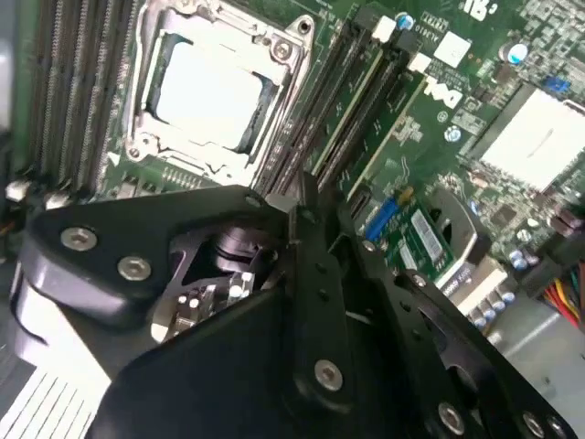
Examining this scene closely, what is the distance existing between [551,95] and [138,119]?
0.205 meters

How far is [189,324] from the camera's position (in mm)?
248

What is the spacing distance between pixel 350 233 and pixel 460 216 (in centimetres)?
6.0

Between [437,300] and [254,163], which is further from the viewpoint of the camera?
[254,163]

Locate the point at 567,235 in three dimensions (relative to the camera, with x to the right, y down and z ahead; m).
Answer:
(0.163, 0.011, 0.211)

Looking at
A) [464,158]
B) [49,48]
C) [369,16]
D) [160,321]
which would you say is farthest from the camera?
[160,321]

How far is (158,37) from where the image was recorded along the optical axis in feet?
0.529

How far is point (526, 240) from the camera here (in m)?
0.225

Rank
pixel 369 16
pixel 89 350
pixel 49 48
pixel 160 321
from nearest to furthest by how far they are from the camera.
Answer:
pixel 89 350, pixel 369 16, pixel 49 48, pixel 160 321

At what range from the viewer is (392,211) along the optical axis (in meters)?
0.205

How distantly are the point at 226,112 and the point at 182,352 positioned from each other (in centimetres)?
13.8

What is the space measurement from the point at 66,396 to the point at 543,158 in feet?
0.932

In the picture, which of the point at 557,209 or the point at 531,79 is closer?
the point at 531,79

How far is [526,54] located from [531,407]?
158 millimetres

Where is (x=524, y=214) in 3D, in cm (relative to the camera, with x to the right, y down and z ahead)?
(14.1, -0.2, 21.6)

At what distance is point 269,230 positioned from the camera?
4.41 inches

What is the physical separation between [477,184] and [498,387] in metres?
0.142

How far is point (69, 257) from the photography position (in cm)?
6.5

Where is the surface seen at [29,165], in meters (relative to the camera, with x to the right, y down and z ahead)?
(-0.144, -0.028, 0.197)

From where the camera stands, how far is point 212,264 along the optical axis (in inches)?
4.09

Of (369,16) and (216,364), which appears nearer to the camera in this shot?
(216,364)

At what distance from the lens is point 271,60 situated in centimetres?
16.6

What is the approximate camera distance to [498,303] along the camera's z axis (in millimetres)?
245
